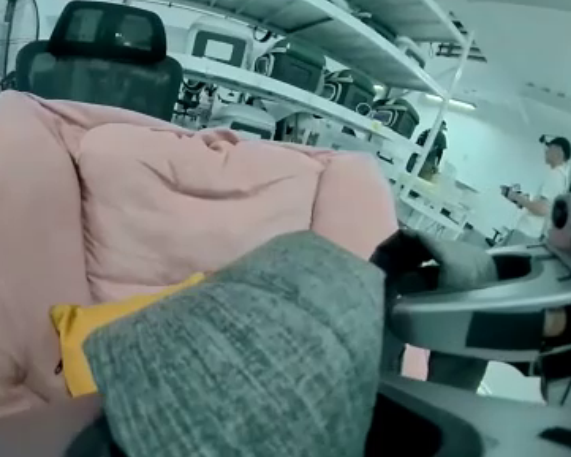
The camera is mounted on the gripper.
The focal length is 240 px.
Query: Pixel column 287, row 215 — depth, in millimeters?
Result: approx. 388 millimeters
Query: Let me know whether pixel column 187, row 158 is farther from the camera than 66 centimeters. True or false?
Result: false
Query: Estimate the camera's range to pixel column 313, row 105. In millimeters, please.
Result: approx. 1083 millimeters
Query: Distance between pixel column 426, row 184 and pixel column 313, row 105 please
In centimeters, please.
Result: approx. 155.8 centimeters
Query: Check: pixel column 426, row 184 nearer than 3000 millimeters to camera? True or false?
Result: true
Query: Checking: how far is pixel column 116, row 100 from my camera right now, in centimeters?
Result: approx. 61.1 centimeters
